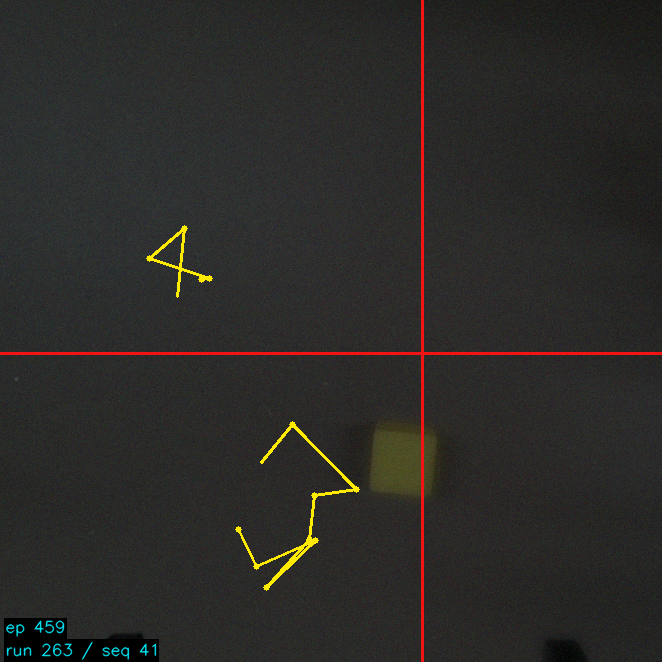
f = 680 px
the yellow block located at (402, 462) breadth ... 5 cm.
